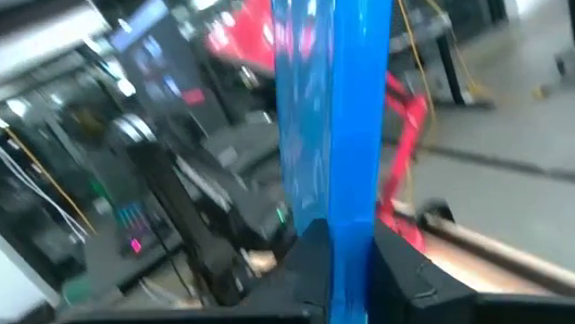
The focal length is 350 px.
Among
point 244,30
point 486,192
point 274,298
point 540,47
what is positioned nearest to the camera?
point 274,298

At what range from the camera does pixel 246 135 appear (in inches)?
54.64

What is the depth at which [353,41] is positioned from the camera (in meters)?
0.070

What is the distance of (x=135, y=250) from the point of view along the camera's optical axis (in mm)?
1023

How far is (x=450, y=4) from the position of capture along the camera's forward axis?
444.5 centimetres

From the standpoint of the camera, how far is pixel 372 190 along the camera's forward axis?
8.0 cm

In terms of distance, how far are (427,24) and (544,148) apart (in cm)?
124.1

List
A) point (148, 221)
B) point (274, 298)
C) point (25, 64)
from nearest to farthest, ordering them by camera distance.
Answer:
point (274, 298) → point (148, 221) → point (25, 64)

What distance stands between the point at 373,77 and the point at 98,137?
12.131 feet

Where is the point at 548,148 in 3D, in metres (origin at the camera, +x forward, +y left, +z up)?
(2.061, -1.613, 0.085)

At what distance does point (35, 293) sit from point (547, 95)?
14.893 ft

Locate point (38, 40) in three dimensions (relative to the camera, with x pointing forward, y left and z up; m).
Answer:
(3.050, 2.062, 1.005)

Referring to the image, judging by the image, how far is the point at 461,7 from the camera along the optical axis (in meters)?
4.507

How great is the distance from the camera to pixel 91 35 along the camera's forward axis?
318.0cm

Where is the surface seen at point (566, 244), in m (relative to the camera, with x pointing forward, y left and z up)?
(1.428, -1.211, -0.355)

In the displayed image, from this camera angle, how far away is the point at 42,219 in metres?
3.205

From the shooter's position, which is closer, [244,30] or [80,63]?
[244,30]

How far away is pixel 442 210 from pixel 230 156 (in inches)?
28.62

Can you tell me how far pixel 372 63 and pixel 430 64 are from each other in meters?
4.305

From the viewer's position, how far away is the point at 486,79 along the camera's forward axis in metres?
3.387

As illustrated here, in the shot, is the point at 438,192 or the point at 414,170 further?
the point at 414,170

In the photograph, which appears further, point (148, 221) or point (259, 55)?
point (148, 221)

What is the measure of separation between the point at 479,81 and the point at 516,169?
1.743 meters
